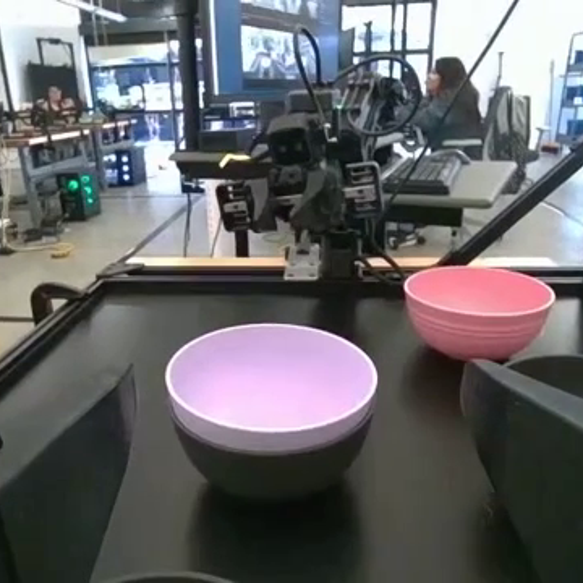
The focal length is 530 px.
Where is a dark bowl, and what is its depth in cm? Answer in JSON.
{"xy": [292, 475], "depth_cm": 33.4}
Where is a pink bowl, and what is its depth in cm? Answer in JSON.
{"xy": [271, 382], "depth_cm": 44.0}
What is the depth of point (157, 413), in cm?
49.7
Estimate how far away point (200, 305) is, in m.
0.743
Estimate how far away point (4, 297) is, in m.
3.172
